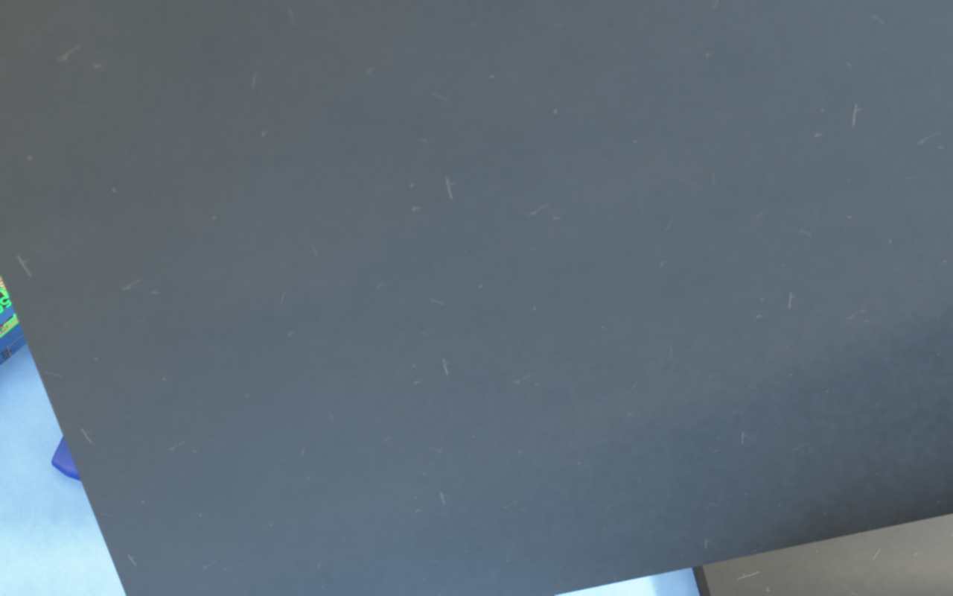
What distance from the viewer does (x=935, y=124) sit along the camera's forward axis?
38.9 centimetres

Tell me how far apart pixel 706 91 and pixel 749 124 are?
0.056ft

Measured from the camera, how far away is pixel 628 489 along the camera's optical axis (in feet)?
1.728

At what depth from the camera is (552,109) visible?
13.95 inches

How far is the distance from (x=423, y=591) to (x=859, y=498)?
0.122 metres

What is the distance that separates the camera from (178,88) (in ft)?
1.062

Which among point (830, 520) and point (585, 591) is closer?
point (830, 520)

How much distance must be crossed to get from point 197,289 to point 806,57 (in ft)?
0.383

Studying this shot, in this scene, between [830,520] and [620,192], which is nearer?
[620,192]

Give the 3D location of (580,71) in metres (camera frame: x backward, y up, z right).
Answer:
(-0.345, 0.037, 0.017)

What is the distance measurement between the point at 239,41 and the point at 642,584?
0.422 metres

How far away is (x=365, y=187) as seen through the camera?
364 mm

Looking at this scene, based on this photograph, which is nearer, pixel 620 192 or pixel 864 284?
pixel 620 192

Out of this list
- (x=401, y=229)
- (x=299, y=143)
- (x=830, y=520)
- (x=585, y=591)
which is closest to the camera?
(x=299, y=143)

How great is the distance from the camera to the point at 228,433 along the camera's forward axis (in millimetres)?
443

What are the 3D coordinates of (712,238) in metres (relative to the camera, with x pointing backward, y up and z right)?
(-0.411, 0.012, 0.046)

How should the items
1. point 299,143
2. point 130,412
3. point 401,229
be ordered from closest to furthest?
point 299,143, point 401,229, point 130,412

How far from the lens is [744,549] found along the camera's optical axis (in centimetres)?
59.1

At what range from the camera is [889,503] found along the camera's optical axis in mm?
584

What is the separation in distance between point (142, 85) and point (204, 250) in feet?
0.182

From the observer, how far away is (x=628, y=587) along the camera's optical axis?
705 millimetres

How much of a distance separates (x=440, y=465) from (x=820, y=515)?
0.464ft

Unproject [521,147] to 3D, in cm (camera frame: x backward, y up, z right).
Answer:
(-36.3, 2.6, 0.8)
